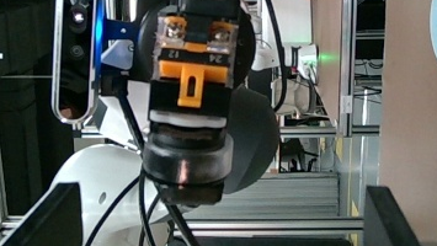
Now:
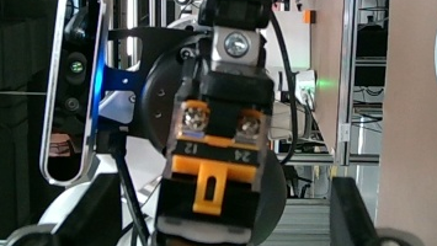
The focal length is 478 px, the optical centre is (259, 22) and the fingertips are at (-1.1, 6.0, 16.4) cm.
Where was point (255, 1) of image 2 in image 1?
out of view
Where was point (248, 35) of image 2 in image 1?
out of view
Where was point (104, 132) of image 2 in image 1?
[107, 76]
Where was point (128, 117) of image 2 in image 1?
[128, 64]
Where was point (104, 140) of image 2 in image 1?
[107, 84]
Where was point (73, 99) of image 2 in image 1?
[77, 46]
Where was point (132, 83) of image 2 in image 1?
[130, 32]
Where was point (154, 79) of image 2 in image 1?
[148, 24]
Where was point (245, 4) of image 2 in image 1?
out of view
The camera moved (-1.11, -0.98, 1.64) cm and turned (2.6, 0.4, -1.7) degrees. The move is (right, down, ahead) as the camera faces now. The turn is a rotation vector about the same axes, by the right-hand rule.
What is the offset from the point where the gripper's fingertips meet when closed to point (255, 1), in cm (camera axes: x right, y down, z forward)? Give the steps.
Same point in image 1: out of view, so can't triangulate
Depth ≈ 14.9 cm
Right of the camera = (x - centre x) * depth / focal length = (255 - 259) * 14.9 / 478 = -0.1 cm
Down from the camera = (y - centre y) * depth / focal length = (1 - 22) * 14.9 / 478 = -0.7 cm
Offset = (right, down, depth) - fingertips = (-0.1, -0.7, 14.9) - (-1.1, 6.0, 16.4) = (1.0, -6.7, -1.5) cm
Would the fingertips close on that exact spot? no
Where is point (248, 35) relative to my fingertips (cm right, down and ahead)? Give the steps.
Same point in image 1: out of view, so can't triangulate
Depth ≈ 14.5 cm
Right of the camera = (x - centre x) * depth / focal length = (248 - 259) * 14.5 / 478 = -0.3 cm
Down from the camera = (y - centre y) * depth / focal length = (35 - 22) * 14.5 / 478 = 0.4 cm
Offset = (right, down, depth) - fingertips = (-0.3, 0.4, 14.5) - (-1.1, 6.0, 16.4) = (0.8, -5.6, -1.9) cm
Would the fingertips close on that exact spot? no
